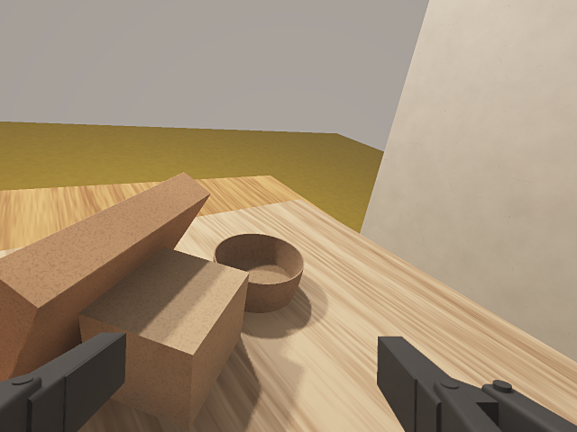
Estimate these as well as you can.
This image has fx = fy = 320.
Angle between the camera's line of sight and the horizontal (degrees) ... 25
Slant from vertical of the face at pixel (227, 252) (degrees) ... 5
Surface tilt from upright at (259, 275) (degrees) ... 90
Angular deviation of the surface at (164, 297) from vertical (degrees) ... 90
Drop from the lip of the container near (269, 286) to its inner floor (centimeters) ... 2.9
